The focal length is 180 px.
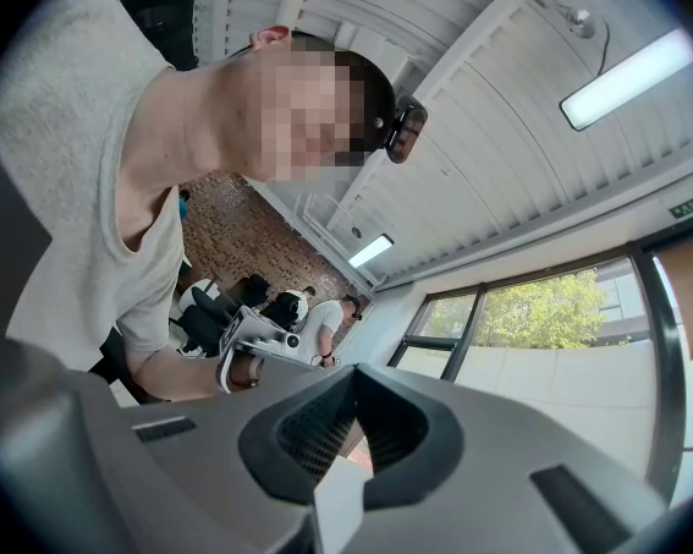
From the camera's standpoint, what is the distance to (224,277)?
295.3 centimetres

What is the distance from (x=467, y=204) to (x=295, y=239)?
300.6cm

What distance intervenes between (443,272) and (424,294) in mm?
561

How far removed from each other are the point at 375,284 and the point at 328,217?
158.8cm

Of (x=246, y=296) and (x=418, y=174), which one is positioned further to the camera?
(x=246, y=296)

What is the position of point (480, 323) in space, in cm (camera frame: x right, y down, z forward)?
(134.1, 47.1, 156.8)

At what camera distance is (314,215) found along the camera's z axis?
3510mm

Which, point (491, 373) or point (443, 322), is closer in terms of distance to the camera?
point (491, 373)

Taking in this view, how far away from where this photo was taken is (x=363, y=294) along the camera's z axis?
3.76 metres

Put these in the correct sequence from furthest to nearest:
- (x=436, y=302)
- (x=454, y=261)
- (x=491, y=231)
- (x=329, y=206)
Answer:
1. (x=329, y=206)
2. (x=436, y=302)
3. (x=454, y=261)
4. (x=491, y=231)

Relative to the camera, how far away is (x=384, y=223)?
8.469ft

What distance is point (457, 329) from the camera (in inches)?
70.19

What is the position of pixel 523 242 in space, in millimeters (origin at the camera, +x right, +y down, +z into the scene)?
(1628, -312, 1278)

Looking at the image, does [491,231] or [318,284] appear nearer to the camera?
[491,231]

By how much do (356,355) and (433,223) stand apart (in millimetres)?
2039

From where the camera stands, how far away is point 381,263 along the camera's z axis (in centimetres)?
337.2

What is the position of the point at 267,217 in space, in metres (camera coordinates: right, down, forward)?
(-1.614, -1.208, 3.490)

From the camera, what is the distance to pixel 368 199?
244.4 centimetres

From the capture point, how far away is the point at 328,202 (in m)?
2.98

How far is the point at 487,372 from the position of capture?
116.7 cm

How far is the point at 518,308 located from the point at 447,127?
172.9 cm

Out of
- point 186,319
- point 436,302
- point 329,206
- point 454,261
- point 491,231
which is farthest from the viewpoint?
point 329,206

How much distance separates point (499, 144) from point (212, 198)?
4.56m
